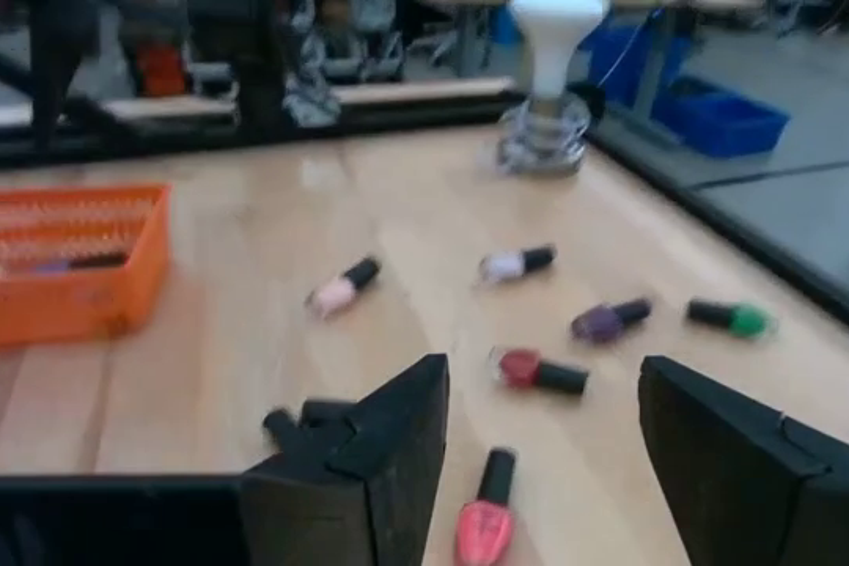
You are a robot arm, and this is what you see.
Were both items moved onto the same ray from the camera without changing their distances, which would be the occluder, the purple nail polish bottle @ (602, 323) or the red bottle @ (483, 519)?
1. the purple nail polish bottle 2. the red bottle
2. the red bottle
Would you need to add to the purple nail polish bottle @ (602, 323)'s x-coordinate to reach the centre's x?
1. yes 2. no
2. no
